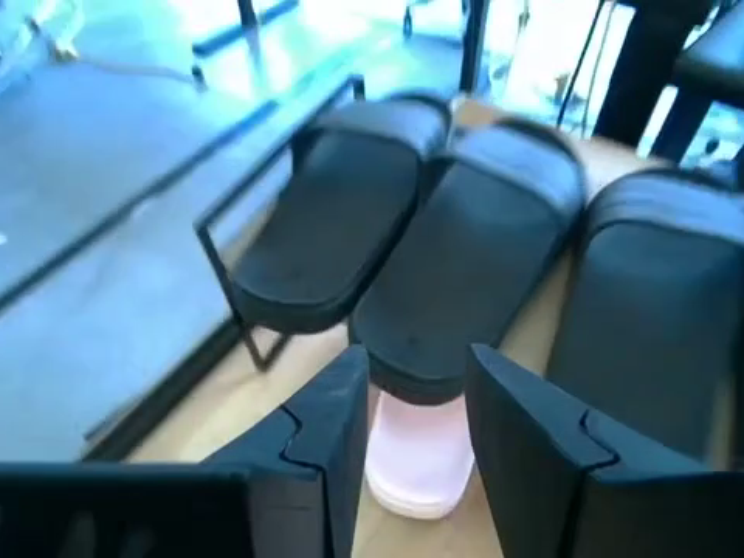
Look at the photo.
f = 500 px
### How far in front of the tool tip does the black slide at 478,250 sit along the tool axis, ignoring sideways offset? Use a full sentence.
Counting only the direction the gripper points, the black slide at 478,250 is ahead of the jaw tips by 18.9 centimetres.

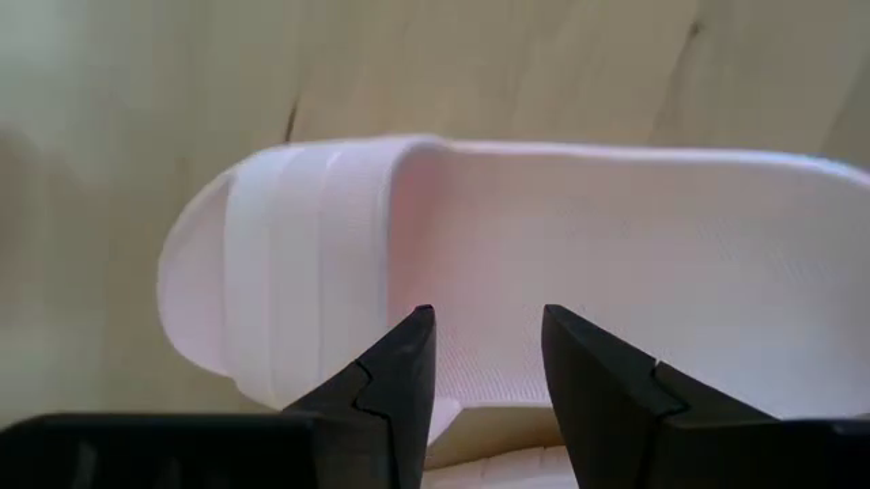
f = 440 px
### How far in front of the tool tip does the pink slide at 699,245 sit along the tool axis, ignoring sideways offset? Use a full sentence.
Counting only the direction the gripper points, the pink slide at 699,245 is ahead of the jaw tips by 4.3 centimetres.

